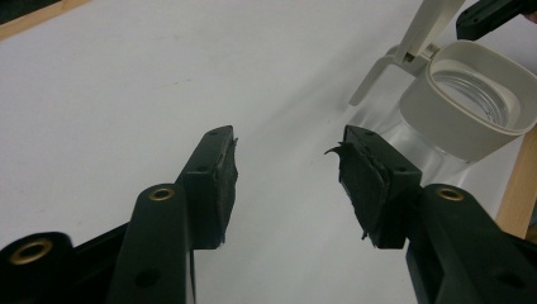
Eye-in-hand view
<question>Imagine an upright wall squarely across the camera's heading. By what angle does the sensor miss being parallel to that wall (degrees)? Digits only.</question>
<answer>59</answer>
